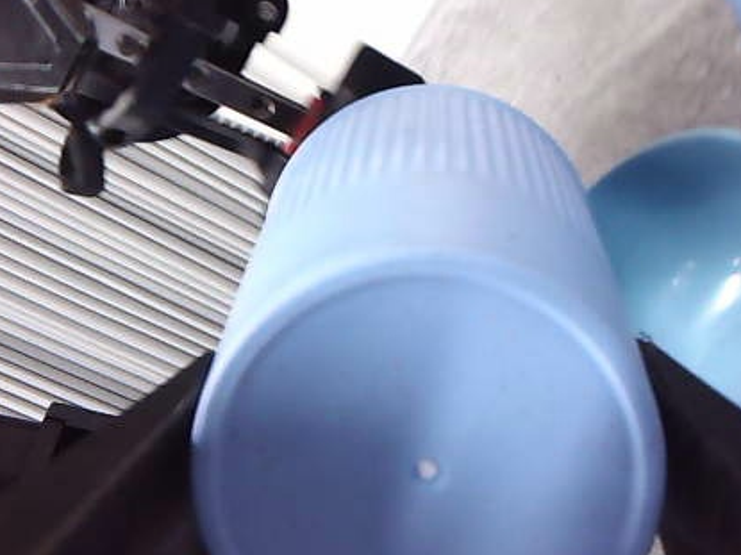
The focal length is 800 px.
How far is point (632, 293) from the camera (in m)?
0.272
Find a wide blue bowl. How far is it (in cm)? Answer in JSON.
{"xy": [738, 270], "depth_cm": 25.5}
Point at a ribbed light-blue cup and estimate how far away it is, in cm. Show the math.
Location: (429, 427)
Opposite edges: (220, 349), (636, 349)
Span in the image = 636 − 220 = 416 px
True span ≈ 4.7 cm
Distance = focal length × true span / span in the image = 800 × 4.7 / 416 = 9.0 cm
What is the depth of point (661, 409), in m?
0.102
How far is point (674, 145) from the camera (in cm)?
24.6
